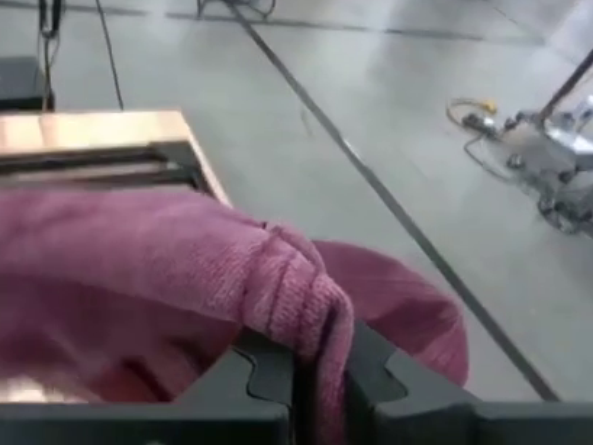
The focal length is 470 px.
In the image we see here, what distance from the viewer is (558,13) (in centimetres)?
455.1

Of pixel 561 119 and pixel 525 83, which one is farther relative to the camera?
pixel 525 83

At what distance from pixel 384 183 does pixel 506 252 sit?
0.65 metres

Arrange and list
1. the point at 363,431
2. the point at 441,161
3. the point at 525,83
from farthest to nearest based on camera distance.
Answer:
1. the point at 525,83
2. the point at 441,161
3. the point at 363,431

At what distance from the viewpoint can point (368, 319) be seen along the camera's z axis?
0.41 m

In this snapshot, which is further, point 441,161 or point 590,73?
point 590,73

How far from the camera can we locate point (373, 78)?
318.1cm

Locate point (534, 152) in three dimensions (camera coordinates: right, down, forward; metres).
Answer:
(1.473, -0.435, 3.079)

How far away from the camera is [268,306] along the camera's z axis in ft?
0.27

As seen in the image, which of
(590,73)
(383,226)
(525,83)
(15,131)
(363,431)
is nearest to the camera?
(363,431)

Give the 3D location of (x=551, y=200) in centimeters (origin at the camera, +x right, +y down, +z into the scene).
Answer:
(140.2, -12.0, 273.6)

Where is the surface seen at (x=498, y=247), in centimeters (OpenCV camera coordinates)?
(95.2, 11.8, 233.7)

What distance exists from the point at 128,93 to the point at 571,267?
2318mm

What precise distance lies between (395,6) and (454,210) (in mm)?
2740

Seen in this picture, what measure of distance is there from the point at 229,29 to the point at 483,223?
194.9cm

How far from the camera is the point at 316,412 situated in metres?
0.08

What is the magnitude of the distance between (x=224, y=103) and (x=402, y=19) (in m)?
2.47

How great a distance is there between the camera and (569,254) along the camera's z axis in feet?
8.15

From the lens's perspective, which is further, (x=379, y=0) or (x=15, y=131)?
(x=379, y=0)

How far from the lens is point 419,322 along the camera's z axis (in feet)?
1.31

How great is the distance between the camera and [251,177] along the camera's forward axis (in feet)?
6.83

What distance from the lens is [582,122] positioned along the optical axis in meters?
3.22

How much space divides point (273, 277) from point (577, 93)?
3807mm
